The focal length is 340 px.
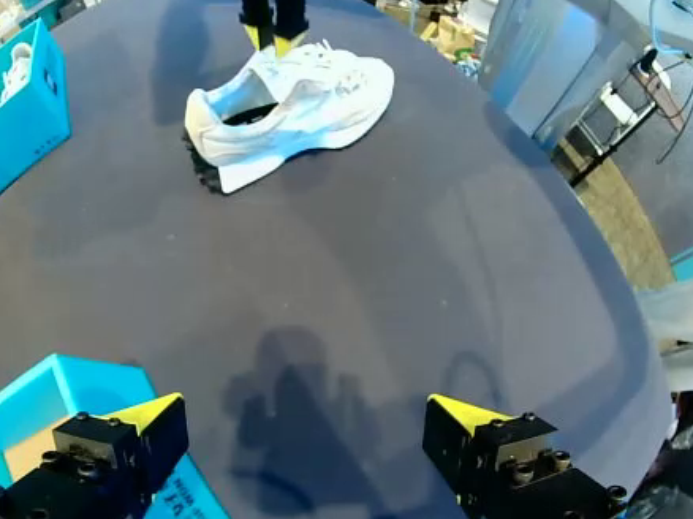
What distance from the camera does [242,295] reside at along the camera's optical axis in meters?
0.333

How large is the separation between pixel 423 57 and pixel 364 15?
171 mm

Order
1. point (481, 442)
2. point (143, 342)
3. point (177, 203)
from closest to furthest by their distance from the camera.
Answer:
point (481, 442) < point (143, 342) < point (177, 203)

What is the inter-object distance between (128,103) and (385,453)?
60.5 cm

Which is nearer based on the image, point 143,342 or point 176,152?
point 143,342

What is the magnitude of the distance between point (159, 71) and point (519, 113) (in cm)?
84.7

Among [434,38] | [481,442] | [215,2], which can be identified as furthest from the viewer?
[434,38]

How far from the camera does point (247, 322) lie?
0.324m

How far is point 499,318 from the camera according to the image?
1.183 ft

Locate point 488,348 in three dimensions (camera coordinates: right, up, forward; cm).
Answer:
(16.2, -9.8, 34.7)

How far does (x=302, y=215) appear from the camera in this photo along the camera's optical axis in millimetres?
373

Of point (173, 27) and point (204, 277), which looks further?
point (173, 27)

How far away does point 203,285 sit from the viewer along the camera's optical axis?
0.331 meters

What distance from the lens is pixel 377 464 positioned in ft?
0.952

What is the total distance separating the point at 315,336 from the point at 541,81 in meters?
0.794

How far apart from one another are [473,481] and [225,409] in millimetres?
280

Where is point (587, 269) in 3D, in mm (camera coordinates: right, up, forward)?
(362, -10, 405)

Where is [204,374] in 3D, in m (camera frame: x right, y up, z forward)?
(-0.140, -0.115, 0.300)

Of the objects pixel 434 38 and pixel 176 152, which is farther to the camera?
pixel 434 38

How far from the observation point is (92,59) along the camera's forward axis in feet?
1.499

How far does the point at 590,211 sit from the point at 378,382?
5.594 ft

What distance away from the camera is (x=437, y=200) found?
0.404m

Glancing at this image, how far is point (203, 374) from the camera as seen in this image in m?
0.299
